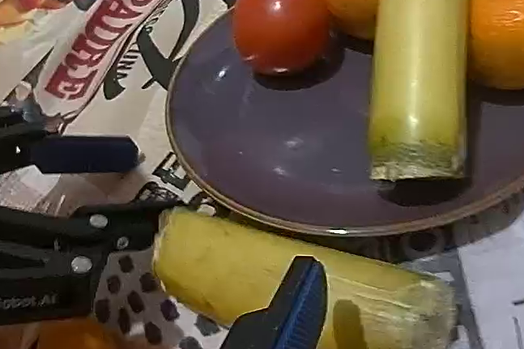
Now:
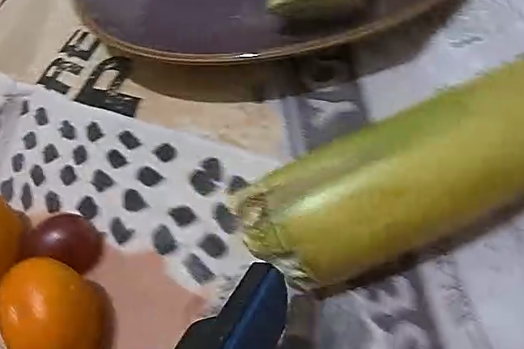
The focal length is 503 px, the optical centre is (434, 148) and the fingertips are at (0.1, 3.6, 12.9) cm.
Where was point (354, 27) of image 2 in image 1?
[457, 204]
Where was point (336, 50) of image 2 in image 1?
[438, 226]
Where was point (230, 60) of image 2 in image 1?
[333, 233]
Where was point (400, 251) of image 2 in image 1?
out of view
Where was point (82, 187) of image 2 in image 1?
[184, 327]
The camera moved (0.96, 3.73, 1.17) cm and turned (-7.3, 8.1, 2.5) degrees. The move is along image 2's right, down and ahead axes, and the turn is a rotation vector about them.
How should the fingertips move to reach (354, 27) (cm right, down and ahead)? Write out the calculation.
In image 1: (457, 204)
Lens distortion: small
With the camera's turn undone = (457, 204) rotated by (7.3, -8.1, -2.5) degrees = (387, 140)
Disparity in y = 140 − 27 = 113 px
Pixels from centre = 140 − 148 = -8 px
Depth = (focal length × move down − pixels from centre × move ahead) / disparity = (503 × 3.73 − (-8) × 1.17) / 113 = (1876.19 − (-9.36)) / 113 = 1885.55 / 113 = 16.7 cm
Right of the camera ≈ -2.8 cm
Down from the camera ≈ -4.2 cm
Offset = (right, down, depth) − fingertips = (-2.8, -4.2, 16.7) − (0.1, 3.6, 12.9) = (-2.9, -7.8, 3.8) cm
Between the fingers? no
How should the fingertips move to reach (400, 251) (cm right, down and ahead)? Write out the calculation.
In image 1: out of view, so can't triangulate
Estimated depth ≈ 12.9 cm
Right of the camera = (x − centre x) × depth / focal length = (400 − 434) × 12.9 / 503 = -0.9 cm
Down from the camera = (y − centre y) × depth / focal length = (251 − 148) × 12.9 / 503 = 2.6 cm
Offset = (right, down, depth) − fingertips = (-0.9, 2.6, 12.9) − (0.1, 3.6, 12.9) = (-1.0, -1.0, 0.0) cm
Between the fingers? yes
